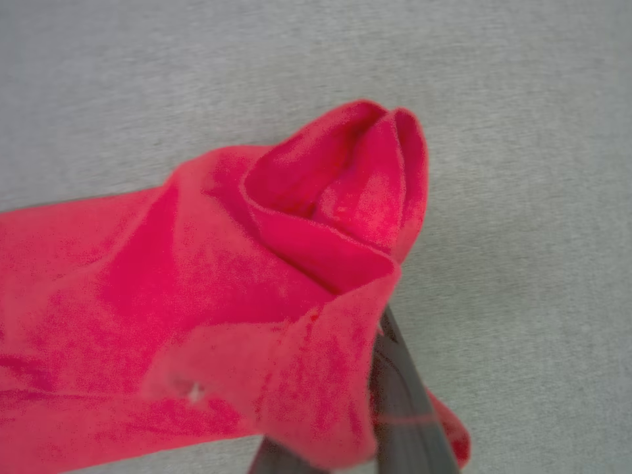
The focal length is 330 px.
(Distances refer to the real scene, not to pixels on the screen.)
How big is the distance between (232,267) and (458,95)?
149 mm

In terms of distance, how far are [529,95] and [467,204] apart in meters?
0.074

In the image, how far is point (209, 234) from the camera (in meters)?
0.145

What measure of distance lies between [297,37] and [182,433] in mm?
210

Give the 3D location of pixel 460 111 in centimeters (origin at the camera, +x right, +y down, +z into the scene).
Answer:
(8.0, -6.9, 17.1)

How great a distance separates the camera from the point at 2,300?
165 millimetres

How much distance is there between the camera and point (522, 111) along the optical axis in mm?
168

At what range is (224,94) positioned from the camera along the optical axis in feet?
0.592

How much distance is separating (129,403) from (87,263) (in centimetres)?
6.9

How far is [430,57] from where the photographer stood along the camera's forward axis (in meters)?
0.176

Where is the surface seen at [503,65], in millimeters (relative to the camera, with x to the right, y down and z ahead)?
(107, -98, 172)

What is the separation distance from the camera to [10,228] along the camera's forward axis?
0.172 m

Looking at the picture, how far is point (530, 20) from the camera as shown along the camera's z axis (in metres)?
0.174

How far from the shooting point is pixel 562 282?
0.161m

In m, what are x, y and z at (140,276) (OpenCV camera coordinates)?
(-0.080, 0.018, 0.158)

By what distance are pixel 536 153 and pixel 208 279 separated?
0.591 feet

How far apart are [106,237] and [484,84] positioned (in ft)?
0.698

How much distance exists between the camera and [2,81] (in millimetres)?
192
